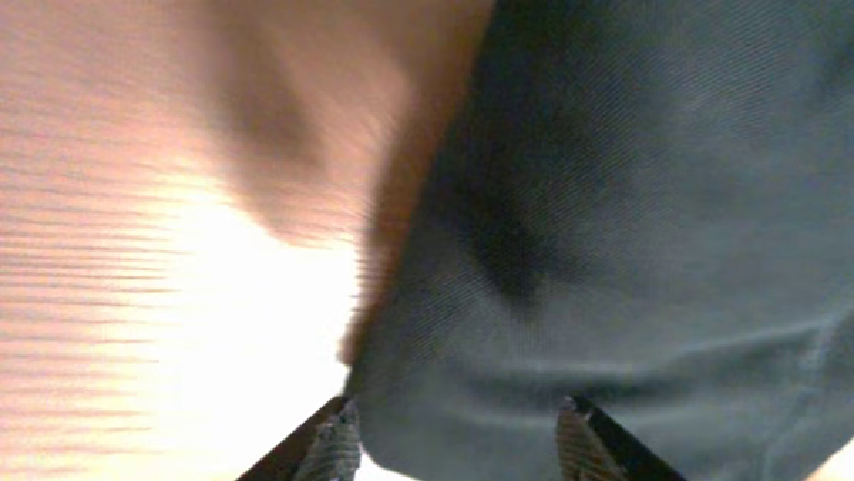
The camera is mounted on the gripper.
Q1. In this wrist-cam shot, is the fabric @ (652, 269) on the left or the right side of the fingers?
A1. right

Q2. What's the forward offset of the fabric @ (652, 269) from the fingertips along the tool axis?
A2. 7.8 centimeters

